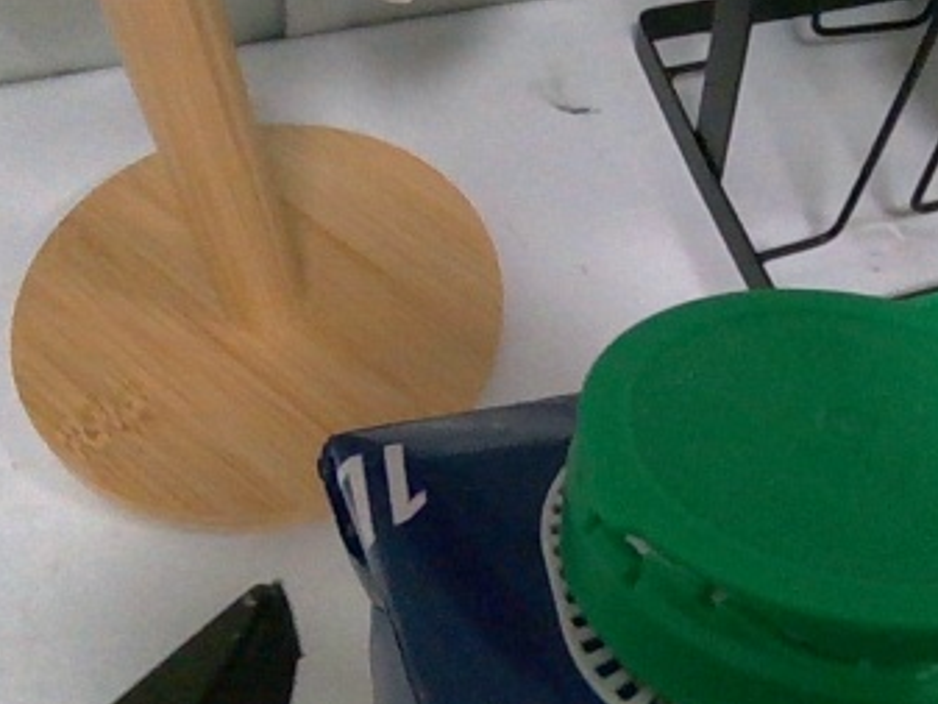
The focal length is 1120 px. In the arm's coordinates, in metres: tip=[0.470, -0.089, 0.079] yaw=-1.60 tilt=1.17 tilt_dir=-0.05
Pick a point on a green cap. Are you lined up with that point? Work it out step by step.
Green cap: at (858, 513)
Where the gripper would land, going straight down: (689, 596)
Error right in the picture ≈ 0.003 m
Error up in the picture ≈ -0.015 m (measured parallel to the ground, though from here the point appears above the landing spot)
Picture right, in the arm's axes = (cos(yaw), sin(yaw)) = (cos(-1.60), sin(-1.60)) = (-0.029, -1.000)
Picture up, in the arm's axes = (-sin(yaw), cos(yaw)) = (1.000, -0.029)
Move = error right × picture right + error up × picture up = 0.003 × (-0.029, -1.000) + (-0.015) × (1.000, -0.029) = (-0.015, -0.003) m
Goal = tip + move = (0.470, -0.089) + (-0.015, -0.003) = (0.455, -0.092) m
Distance to move = √((-0.015)² + (-0.003)²) = 0.015 m
Lined up (within 0.02 m)? 0.015 < 0.02, so yes
